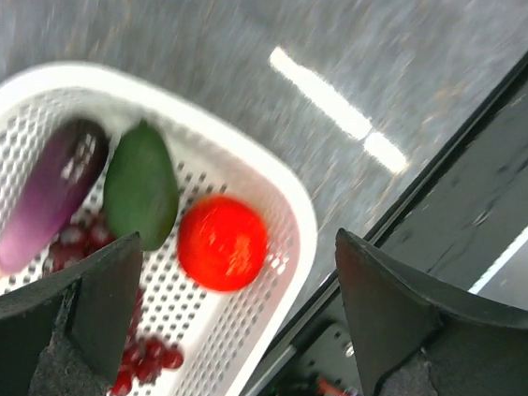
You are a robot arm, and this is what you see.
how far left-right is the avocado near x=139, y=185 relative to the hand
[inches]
2.8 in to the left

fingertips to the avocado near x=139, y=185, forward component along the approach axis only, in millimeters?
93 mm

